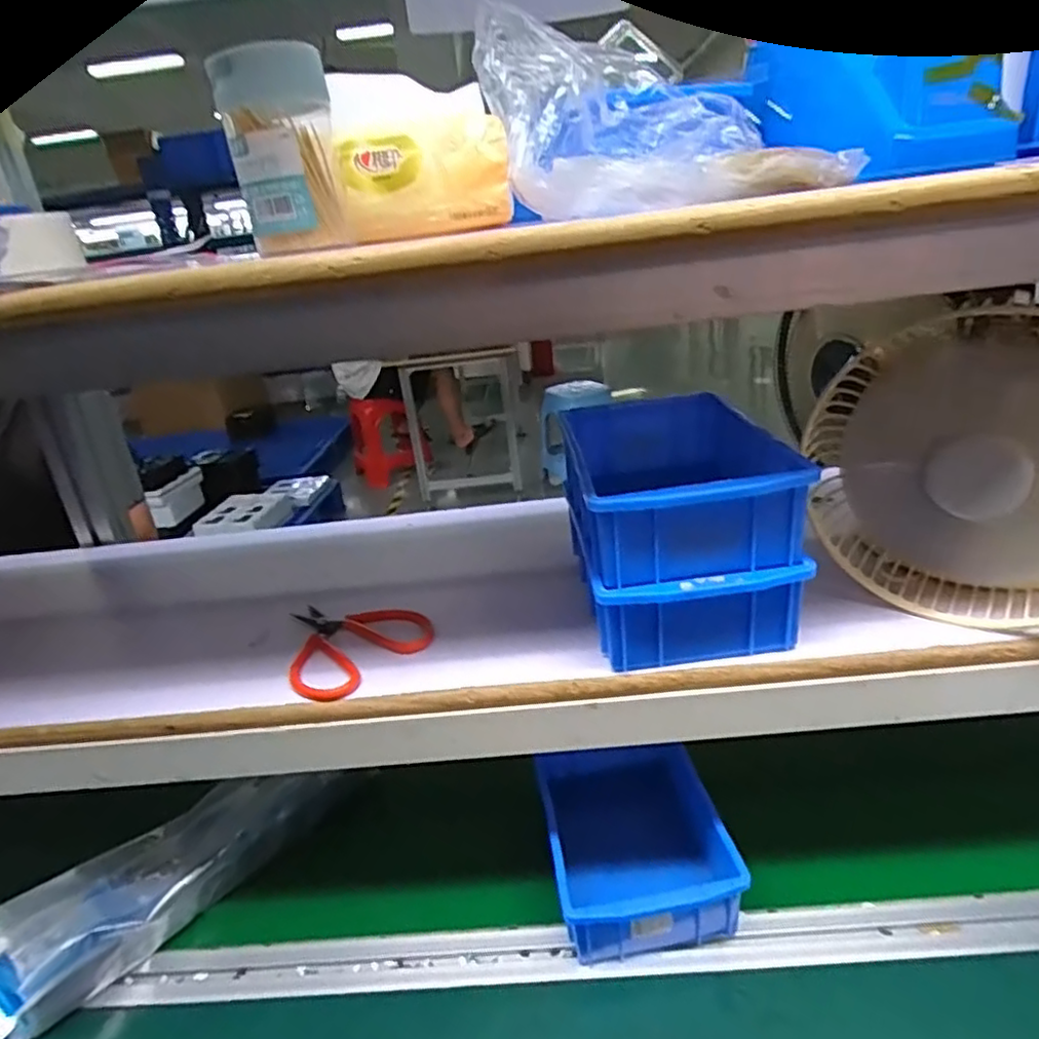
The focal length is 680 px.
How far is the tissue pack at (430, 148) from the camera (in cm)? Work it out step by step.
Edges: (332, 157), (508, 157)
Real span ≈ 9.0 cm
Apparent span = 508 − 332 = 176 px
Distance from the camera = focal length × real span / apparent span = 680 × 9.0 / 176 = 34.8 cm
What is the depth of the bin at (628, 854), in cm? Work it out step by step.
Edges: (628, 748), (665, 950)
Real span ≈ 16.9 cm
Apparent span = √((665 − 628)² + (950 − 748)²) = 205 px
Distance from the camera = focal length × real span / apparent span = 680 × 16.9 / 205 = 56.1 cm
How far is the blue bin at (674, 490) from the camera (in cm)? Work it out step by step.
Edges: (564, 482), (816, 482)
Real span ≈ 17.6 cm
Apparent span = 816 − 564 = 252 px
Distance from the camera = focal length × real span / apparent span = 680 × 17.6 / 252 = 47.5 cm
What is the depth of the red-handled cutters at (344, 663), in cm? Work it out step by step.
Edges: (301, 647), (428, 646)
Real span ≈ 9.5 cm
Apparent span = √((428 − 301)² + (647 − 646)²) = 127 px
Distance from the camera = focal length × real span / apparent span = 680 × 9.5 / 127 = 50.9 cm
